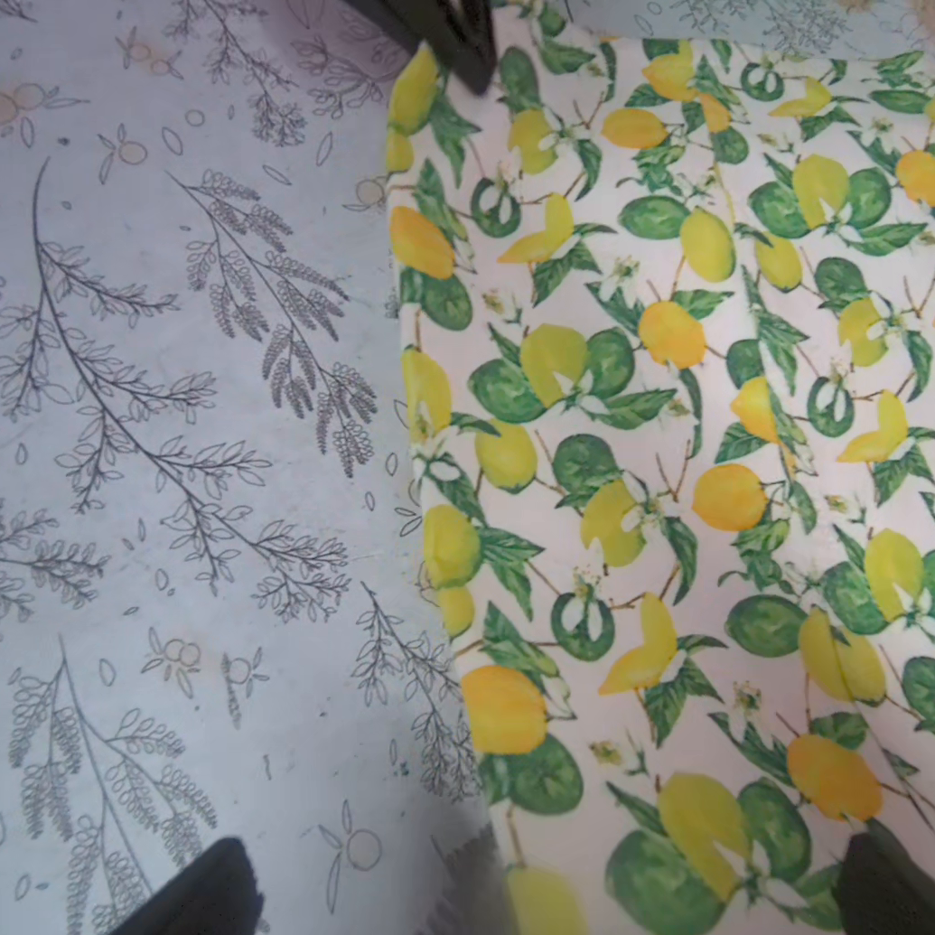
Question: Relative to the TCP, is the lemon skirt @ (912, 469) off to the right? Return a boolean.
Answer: True

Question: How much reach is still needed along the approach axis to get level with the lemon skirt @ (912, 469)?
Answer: I'd say 12.0 cm.

